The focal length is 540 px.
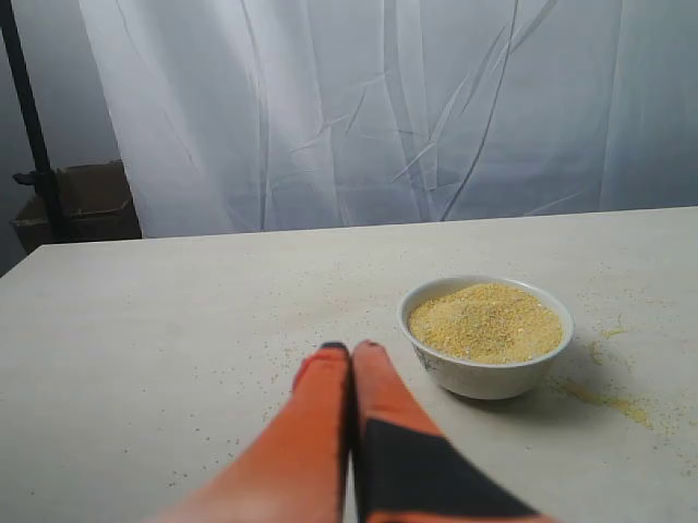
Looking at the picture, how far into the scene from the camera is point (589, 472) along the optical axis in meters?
0.334

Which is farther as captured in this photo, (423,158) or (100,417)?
(423,158)

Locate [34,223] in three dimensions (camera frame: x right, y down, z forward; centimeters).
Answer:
(-49.4, -2.1, 85.6)

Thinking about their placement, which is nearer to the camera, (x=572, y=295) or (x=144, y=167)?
(x=572, y=295)

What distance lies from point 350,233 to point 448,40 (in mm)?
294

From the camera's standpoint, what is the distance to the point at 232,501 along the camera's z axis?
62 mm

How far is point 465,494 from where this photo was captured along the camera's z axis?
65mm

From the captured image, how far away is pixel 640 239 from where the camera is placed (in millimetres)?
610

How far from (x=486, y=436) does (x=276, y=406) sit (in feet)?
0.504

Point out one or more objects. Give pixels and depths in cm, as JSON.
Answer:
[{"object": "cardboard box", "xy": [88, 201], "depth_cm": 95.2}, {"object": "bowl", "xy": [488, 339], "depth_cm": 39.6}, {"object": "dark pole", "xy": [27, 121], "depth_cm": 80.5}]

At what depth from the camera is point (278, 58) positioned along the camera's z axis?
2.429ft

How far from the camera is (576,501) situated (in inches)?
12.49

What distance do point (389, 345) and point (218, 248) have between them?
0.300 metres

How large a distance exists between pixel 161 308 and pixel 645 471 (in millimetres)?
437

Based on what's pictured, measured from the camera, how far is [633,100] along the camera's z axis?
742 mm

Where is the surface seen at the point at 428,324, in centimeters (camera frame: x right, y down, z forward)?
(6.3, 6.8, 41.6)

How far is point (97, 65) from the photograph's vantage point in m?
0.750

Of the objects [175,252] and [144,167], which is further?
[144,167]
